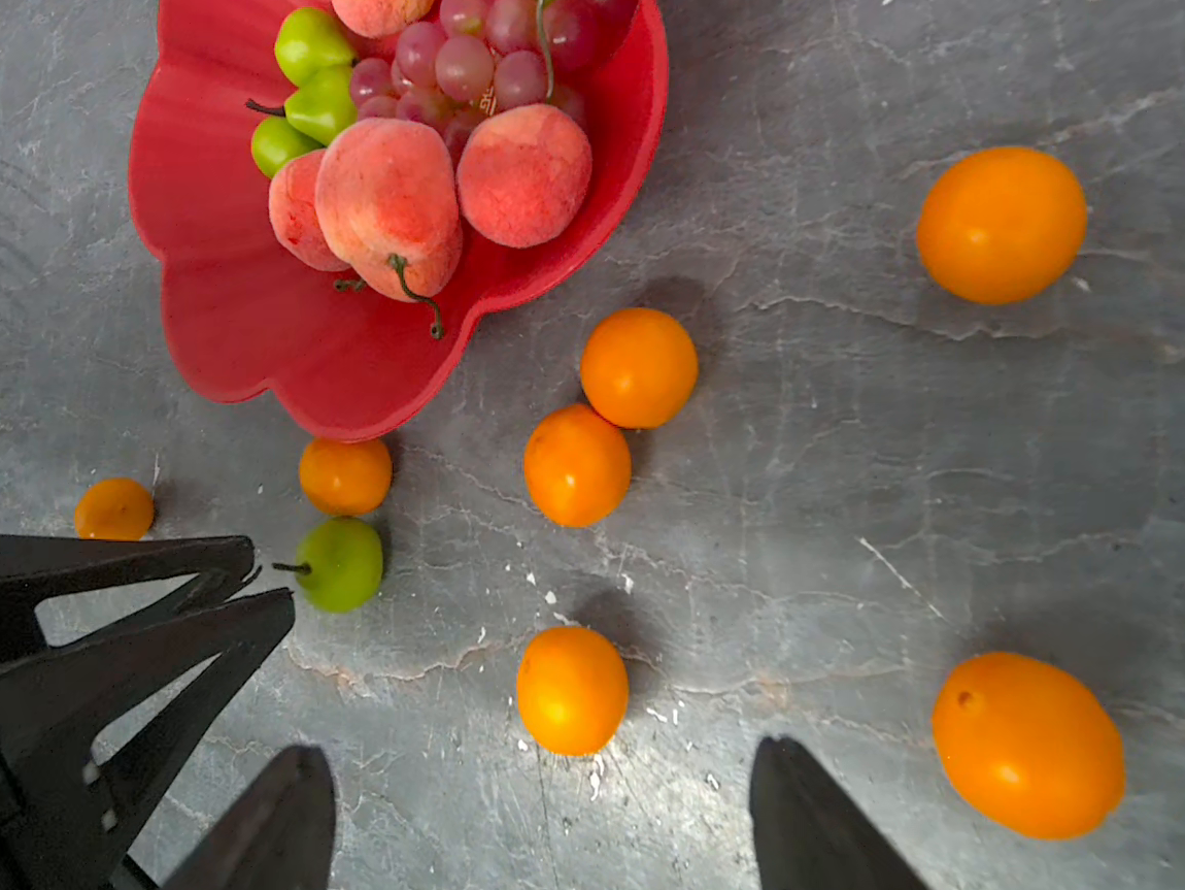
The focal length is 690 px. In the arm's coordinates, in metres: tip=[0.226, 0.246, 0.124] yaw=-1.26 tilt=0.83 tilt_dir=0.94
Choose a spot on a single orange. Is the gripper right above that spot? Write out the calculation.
Single orange: pixel (571, 687)
Going straight down, the gripper lands at: (757, 641)
Gap right in the picture ≈ -0.042 m
Gap up in the picture ≈ -0.011 m
Picture right, in the arm's axes = (cos(yaw), sin(yaw)) = (cos(-1.26), sin(-1.26)) = (0.306, -0.952)
Picture up, in the arm's axes = (-sin(yaw), cos(yaw)) = (0.952, 0.306)
Move = gap right · picture right + gap up · picture up = -0.042 · (0.306, -0.952) + (-0.011) · (0.952, 0.306) = (-0.023, 0.037) m
Goal = tip + move = (0.226, 0.246) + (-0.023, 0.037) = (0.203, 0.283) m
Distance to move = √((-0.023)² + 0.037²) = 0.044 m
Lined up (within 0.02 m)? 0.044 ≥ 0.02, so no
